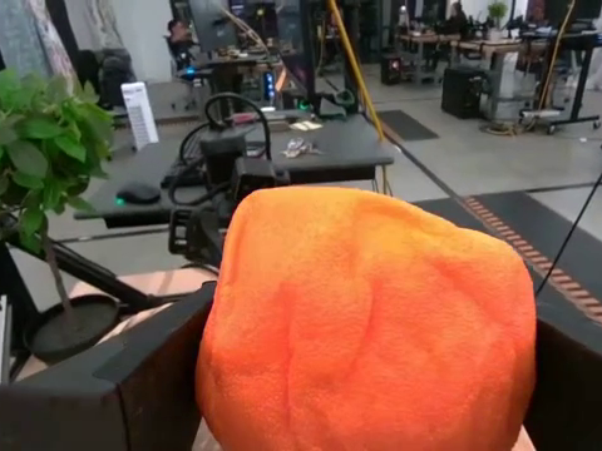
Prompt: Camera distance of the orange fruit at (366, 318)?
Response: ~74 mm

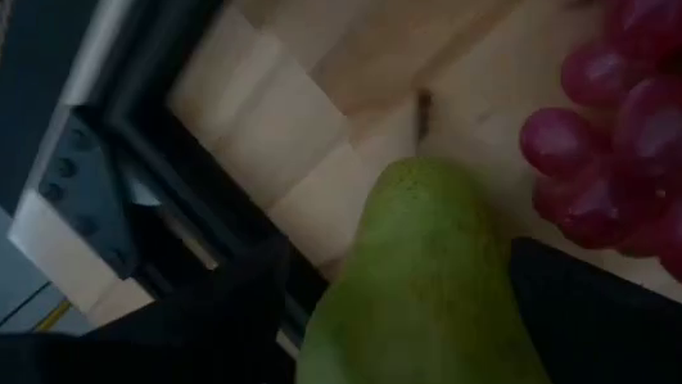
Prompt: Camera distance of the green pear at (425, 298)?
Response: ~91 mm

